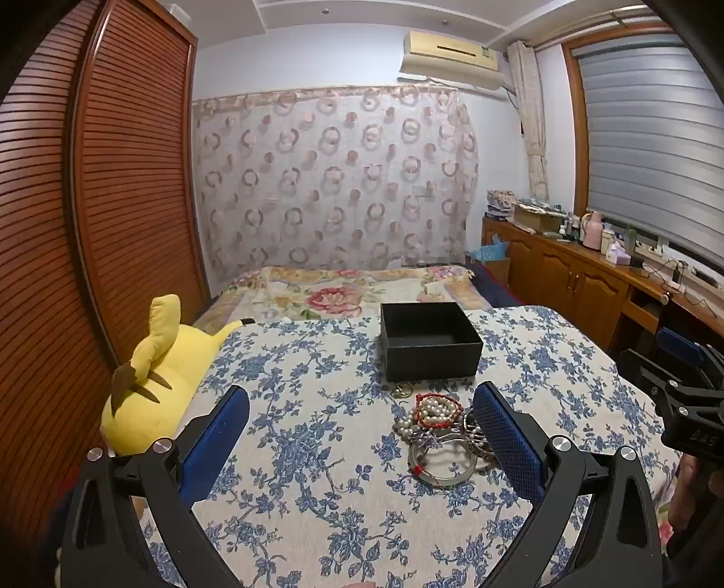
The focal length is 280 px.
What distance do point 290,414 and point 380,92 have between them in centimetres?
232.0

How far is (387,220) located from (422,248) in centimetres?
38.7

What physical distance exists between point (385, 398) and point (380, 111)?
2206mm

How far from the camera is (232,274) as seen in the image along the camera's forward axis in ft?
7.210

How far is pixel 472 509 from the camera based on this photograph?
191 millimetres

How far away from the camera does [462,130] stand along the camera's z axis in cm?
187.3

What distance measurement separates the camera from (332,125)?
5.920 feet

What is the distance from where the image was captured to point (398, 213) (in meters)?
2.157

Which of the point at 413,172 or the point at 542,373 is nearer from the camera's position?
the point at 542,373

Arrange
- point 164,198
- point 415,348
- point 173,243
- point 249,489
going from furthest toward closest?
point 173,243 → point 164,198 → point 415,348 → point 249,489

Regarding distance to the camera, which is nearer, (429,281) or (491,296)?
(491,296)

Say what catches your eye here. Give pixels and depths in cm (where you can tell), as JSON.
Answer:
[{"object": "yellow plush toy", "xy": [154, 385], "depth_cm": 45.0}, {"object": "floral cover", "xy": [353, 290], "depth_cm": 137.6}, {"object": "slatted wooden wardrobe", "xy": [91, 217]}, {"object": "pale jade bangle", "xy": [441, 466]}]

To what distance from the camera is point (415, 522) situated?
0.187 metres

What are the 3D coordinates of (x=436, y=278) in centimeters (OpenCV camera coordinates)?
(40.9, -16.0, 148.4)

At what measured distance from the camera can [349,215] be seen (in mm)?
2124

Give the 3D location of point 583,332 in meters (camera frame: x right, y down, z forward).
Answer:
(1.255, 0.137, 1.204)

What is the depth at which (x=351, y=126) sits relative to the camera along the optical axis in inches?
71.87

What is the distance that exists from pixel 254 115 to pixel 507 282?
7.789ft
